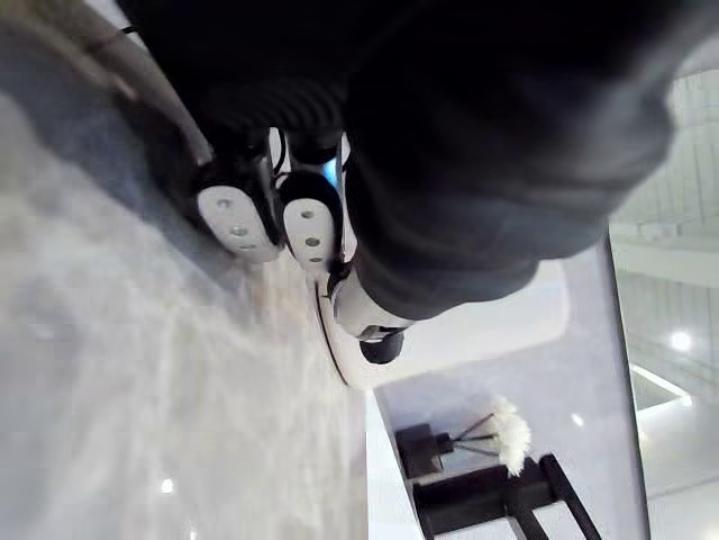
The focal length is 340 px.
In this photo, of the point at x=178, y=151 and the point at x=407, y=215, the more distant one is the point at x=178, y=151.
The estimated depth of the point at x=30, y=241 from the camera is 55 millimetres.
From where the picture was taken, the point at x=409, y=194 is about 63 millimetres away.
